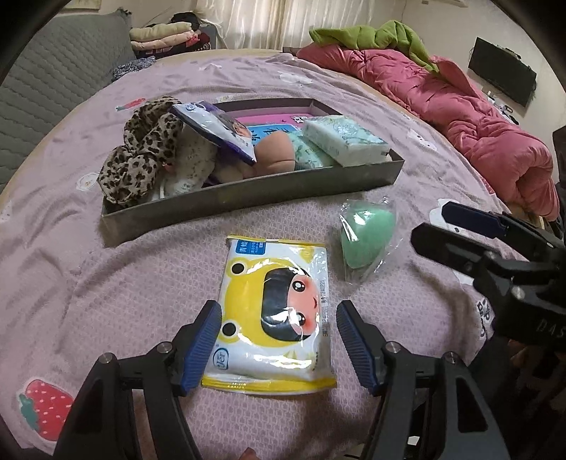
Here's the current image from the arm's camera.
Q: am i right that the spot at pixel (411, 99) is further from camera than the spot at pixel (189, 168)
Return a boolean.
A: true
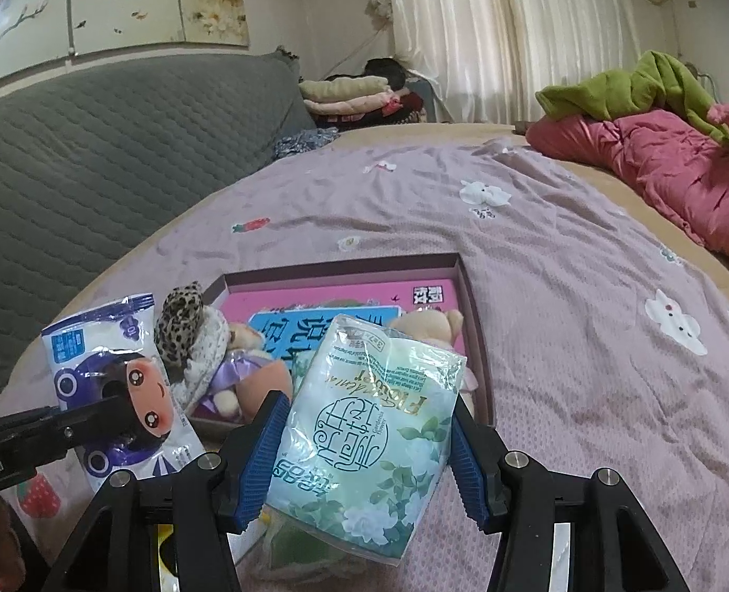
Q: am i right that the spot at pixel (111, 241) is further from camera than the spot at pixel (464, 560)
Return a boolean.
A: true
